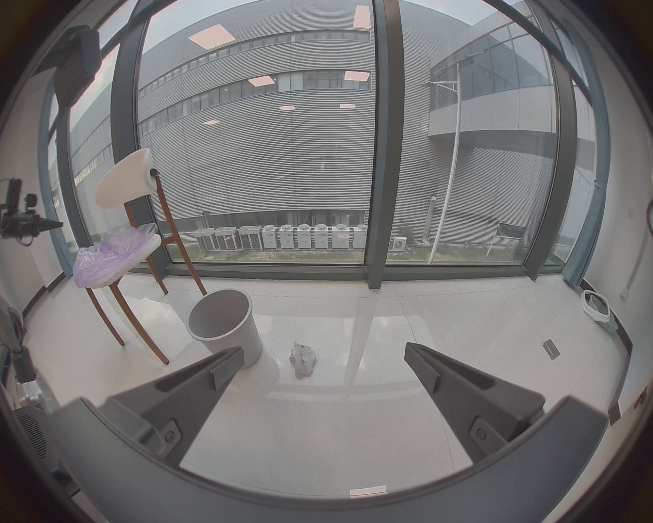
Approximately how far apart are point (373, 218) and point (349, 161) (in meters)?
0.296

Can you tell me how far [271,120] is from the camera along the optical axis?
663mm

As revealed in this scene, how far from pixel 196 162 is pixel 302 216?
681 millimetres

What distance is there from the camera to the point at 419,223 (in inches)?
35.66

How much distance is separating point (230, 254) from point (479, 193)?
5.149 ft

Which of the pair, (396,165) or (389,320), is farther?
(389,320)

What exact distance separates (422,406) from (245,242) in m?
1.146

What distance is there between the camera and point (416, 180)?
2.587 feet

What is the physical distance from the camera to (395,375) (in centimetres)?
53.4

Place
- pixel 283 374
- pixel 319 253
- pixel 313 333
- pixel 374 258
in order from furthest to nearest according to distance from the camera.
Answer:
pixel 319 253 → pixel 374 258 → pixel 313 333 → pixel 283 374

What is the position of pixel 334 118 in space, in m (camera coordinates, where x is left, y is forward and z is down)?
(-0.038, 0.658, -0.644)

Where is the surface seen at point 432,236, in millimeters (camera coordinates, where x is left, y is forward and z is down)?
(-630, 939, -150)

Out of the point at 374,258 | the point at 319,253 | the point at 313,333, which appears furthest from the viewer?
the point at 319,253

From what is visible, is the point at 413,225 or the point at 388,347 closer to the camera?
the point at 388,347

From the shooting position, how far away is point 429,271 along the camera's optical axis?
981 mm

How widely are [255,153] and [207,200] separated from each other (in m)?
0.401

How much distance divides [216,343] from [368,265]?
30.97 inches

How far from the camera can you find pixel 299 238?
98.1 cm

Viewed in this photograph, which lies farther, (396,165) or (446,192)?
(446,192)

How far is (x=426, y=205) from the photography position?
0.849 metres

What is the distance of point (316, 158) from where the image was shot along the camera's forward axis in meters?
0.760

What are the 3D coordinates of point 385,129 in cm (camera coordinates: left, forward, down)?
(-23.1, 56.6, -51.3)

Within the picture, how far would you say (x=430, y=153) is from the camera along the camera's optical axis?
70.7 cm
